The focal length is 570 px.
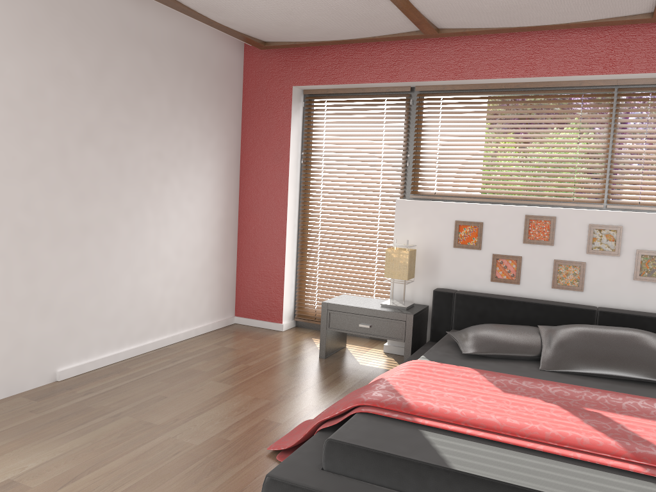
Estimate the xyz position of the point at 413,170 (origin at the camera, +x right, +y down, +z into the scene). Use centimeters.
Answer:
(69, -61, 457)

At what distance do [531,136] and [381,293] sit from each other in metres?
1.69

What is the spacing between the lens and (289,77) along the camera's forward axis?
188 inches

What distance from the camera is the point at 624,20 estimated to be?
3.47 meters

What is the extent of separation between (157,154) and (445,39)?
228cm

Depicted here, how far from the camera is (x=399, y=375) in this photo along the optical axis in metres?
2.87

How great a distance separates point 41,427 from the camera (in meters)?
2.82

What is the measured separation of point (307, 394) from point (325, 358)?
0.77 m

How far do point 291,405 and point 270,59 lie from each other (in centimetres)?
299

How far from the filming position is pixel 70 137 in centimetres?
341

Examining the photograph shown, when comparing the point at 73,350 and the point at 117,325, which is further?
the point at 117,325

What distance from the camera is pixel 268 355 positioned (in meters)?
4.23

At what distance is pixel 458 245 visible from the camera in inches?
164

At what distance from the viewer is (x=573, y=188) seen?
409 cm

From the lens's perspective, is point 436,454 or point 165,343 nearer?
point 436,454

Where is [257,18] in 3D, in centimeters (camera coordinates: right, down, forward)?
(-45, -147, 368)

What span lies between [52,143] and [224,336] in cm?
208

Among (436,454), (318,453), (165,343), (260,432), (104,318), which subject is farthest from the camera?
(165,343)

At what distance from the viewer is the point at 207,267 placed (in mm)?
4755

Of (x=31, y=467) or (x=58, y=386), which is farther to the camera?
(x=58, y=386)

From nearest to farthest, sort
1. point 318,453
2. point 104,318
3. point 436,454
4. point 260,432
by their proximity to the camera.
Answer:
point 436,454
point 318,453
point 260,432
point 104,318

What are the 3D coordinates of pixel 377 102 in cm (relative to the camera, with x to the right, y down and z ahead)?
(41, -119, 473)

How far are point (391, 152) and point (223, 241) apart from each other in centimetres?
162
